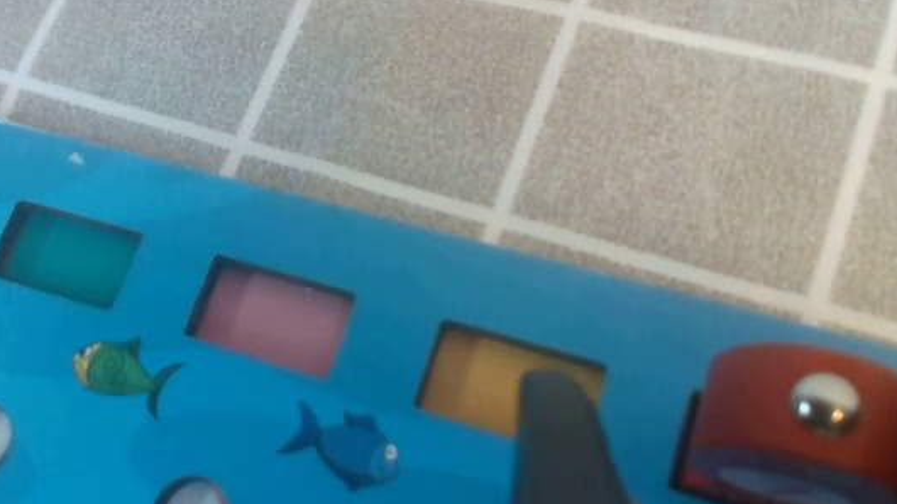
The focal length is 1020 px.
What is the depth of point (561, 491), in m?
0.084
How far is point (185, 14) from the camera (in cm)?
19.3
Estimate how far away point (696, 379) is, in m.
0.145
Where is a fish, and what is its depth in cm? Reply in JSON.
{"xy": [357, 452], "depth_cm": 15.1}
